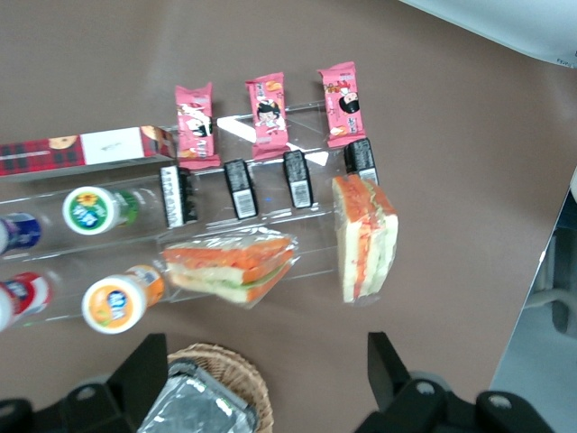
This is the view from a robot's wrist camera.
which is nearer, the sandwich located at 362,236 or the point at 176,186 The sandwich located at 362,236.
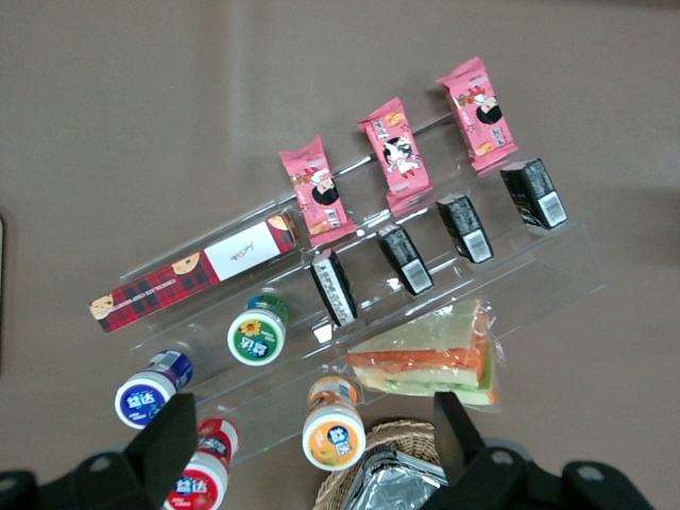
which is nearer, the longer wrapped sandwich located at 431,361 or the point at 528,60 The longer wrapped sandwich located at 431,361.
